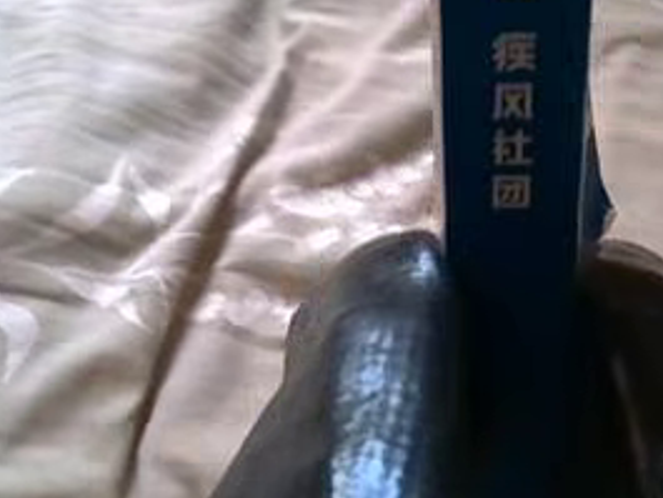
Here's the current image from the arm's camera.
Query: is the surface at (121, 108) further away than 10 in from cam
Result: yes
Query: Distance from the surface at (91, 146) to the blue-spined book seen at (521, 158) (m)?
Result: 0.377 m
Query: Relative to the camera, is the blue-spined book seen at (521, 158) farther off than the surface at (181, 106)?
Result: no
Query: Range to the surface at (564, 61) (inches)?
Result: 2.7 in
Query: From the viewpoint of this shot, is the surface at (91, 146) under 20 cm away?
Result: no
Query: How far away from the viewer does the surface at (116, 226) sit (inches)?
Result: 16.1 in
